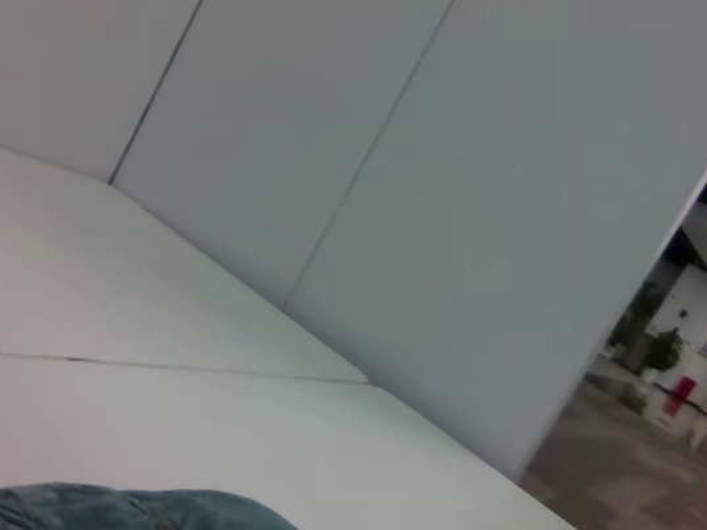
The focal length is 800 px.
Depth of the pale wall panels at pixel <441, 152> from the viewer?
98.3 cm
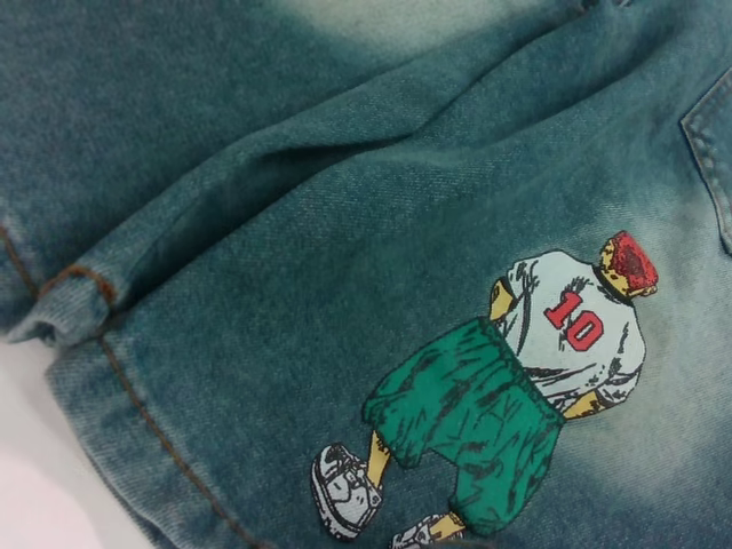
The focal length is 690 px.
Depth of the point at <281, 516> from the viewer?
19.6 cm
